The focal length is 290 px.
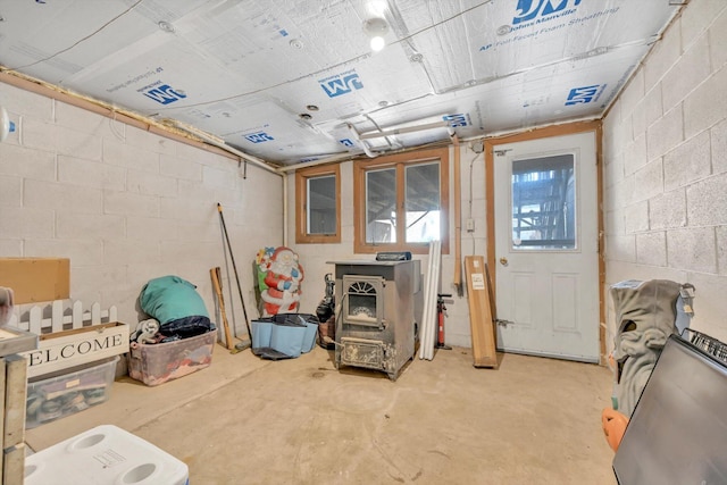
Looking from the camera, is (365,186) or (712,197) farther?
(365,186)

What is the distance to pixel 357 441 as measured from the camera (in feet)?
5.45

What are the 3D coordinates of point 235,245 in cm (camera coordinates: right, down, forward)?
(-153, 4, 353)

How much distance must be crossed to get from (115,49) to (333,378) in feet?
8.88

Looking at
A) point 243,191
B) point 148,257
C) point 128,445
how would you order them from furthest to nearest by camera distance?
point 243,191 → point 148,257 → point 128,445

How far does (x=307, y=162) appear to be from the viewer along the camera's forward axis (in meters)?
3.93

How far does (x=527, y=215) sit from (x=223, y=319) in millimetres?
3333

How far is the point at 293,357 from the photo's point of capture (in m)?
2.92

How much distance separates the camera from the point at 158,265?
2738 mm

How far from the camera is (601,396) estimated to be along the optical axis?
2.11 meters

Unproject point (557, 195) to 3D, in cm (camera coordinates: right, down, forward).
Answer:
(189, -45, 287)

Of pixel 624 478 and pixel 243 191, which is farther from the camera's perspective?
pixel 243 191

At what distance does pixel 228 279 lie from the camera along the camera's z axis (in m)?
3.45

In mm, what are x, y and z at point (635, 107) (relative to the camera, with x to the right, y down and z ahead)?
(1845, -917, 1995)

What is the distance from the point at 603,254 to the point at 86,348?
4117 millimetres

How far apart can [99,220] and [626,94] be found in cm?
412

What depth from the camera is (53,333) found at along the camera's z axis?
194 centimetres

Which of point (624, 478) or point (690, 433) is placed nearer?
point (690, 433)

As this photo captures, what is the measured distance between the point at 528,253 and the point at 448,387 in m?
1.56

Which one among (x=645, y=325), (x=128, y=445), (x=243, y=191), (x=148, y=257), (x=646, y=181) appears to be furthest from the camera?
(x=243, y=191)

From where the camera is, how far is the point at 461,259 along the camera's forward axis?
316 cm

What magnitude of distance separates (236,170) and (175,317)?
73.5 inches

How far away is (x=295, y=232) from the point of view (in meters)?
4.15
